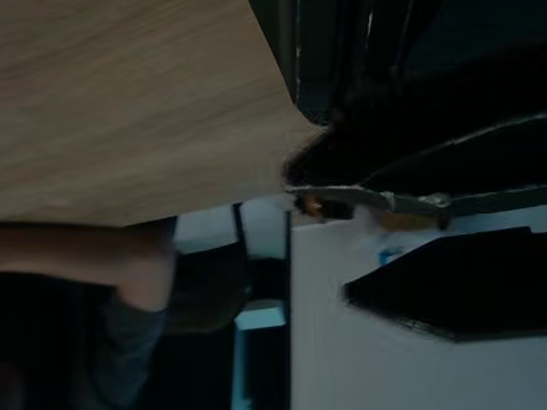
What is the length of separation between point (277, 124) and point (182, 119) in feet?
0.235

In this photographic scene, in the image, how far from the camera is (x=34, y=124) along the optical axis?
0.397 meters

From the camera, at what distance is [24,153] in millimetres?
439

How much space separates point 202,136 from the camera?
41.5cm

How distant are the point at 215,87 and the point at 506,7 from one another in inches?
10.46

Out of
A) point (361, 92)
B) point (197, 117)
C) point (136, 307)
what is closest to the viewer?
point (361, 92)

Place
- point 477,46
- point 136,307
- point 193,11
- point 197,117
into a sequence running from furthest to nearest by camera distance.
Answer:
point 136,307 > point 197,117 > point 193,11 > point 477,46

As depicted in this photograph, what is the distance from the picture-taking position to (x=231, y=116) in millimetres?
388

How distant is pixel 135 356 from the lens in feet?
2.479

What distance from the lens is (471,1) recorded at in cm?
10.5

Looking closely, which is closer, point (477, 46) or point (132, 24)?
point (477, 46)

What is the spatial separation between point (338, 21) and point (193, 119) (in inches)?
13.10

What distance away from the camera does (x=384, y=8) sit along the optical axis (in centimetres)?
6.7

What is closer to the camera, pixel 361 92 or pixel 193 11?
pixel 361 92

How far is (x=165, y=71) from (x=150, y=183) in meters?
0.178

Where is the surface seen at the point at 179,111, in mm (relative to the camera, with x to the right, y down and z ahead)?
(-69, -69, 382)

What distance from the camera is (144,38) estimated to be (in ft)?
1.011

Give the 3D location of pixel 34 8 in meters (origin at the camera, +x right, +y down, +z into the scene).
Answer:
(-0.133, -0.109, 0.285)

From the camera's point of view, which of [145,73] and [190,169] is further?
[190,169]

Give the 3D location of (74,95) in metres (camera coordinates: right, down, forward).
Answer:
(-0.140, -0.077, 0.363)

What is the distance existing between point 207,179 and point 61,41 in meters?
0.207

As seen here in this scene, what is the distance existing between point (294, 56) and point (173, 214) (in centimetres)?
51.5

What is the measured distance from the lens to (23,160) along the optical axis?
45.1 centimetres
